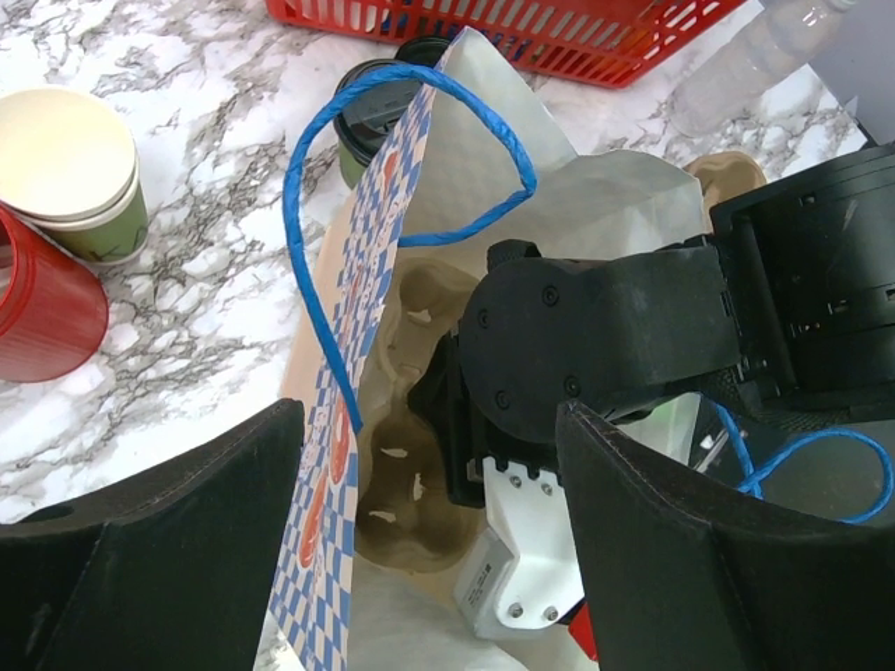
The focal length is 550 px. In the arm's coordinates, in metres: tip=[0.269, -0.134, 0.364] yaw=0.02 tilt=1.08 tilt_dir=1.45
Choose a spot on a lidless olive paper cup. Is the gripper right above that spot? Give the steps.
Lidless olive paper cup: at (70, 168)
Where the gripper would land: (341, 436)
Gap right in the image ≈ -0.182 m
Gap up in the image ≈ 0.163 m
Image right, in the arm's axes = (cos(yaw), sin(yaw)) = (cos(0.02), sin(0.02)) = (1.000, 0.020)
Image up, in the arm's axes = (-sin(yaw), cos(yaw)) = (-0.020, 1.000)
Move = gap right · image right + gap up · image up = -0.182 · (1.000, 0.020) + 0.163 · (-0.020, 1.000) = (-0.185, 0.159) m
Goal = tip + move = (0.269, -0.134) + (-0.185, 0.159) = (0.084, 0.025) m
Length of the move = √((-0.185)² + 0.159²) = 0.244 m
Lined up (within 0.02 m)? 0.244 ≥ 0.02, so no
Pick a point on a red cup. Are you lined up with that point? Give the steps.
Red cup: at (42, 315)
Where the gripper would land: (341, 436)
Gap right in the image ≈ -0.195 m
Gap up in the image ≈ 0.072 m
Image right, in the arm's axes = (cos(yaw), sin(yaw)) = (cos(0.02), sin(0.02)) = (1.000, 0.020)
Image up, in the arm's axes = (-sin(yaw), cos(yaw)) = (-0.020, 1.000)
Move = gap right · image right + gap up · image up = -0.195 · (1.000, 0.020) + 0.072 · (-0.020, 1.000) = (-0.196, 0.068) m
Goal = tip + move = (0.269, -0.134) + (-0.196, 0.068) = (0.073, -0.066) m
Length of the move = √((-0.196)² + 0.068²) = 0.207 m
Lined up (within 0.02 m)? 0.207 ≥ 0.02, so no
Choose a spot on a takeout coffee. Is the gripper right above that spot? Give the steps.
Takeout coffee: at (367, 123)
Where the gripper would land: (341, 436)
Gap right in the image ≈ 0.003 m
Gap up in the image ≈ 0.225 m
Image right, in the arm's axes = (cos(yaw), sin(yaw)) = (cos(0.02), sin(0.02)) = (1.000, 0.020)
Image up, in the arm's axes = (-sin(yaw), cos(yaw)) = (-0.020, 1.000)
Move = gap right · image right + gap up · image up = 0.003 · (1.000, 0.020) + 0.225 · (-0.020, 1.000) = (-0.002, 0.225) m
Goal = tip + move = (0.269, -0.134) + (-0.002, 0.225) = (0.267, 0.091) m
Length of the move = √((-0.002)² + 0.225²) = 0.225 m
Lined up (within 0.02 m)? 0.225 ≥ 0.02, so no
